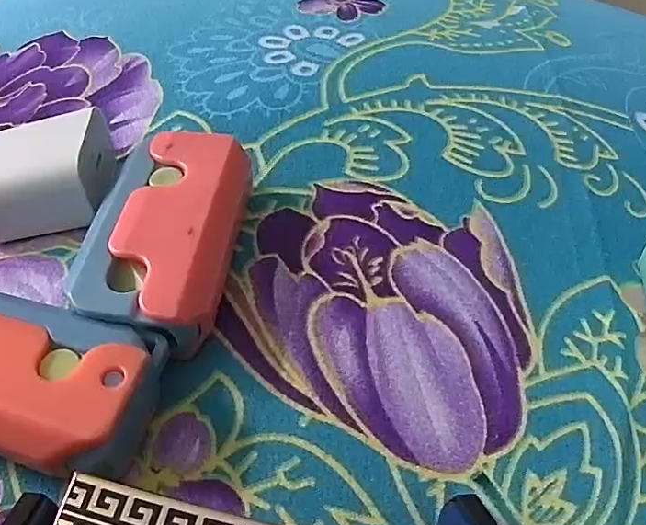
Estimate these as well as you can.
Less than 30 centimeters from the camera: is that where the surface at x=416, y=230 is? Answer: Yep.
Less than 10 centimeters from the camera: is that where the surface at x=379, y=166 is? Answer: Nope.
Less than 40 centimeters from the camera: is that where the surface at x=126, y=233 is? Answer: Yep.
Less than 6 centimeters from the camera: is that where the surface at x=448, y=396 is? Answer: Nope.
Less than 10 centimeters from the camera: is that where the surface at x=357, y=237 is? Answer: Nope.
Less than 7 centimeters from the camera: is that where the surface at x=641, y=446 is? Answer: Nope.
